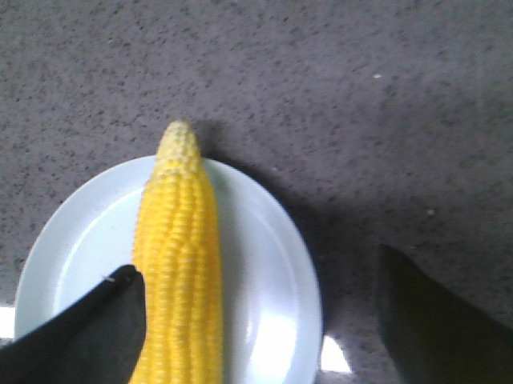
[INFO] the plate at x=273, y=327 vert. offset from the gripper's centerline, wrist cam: Down by 80 mm
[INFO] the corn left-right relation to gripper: Left
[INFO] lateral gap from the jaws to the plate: Right by 7 mm
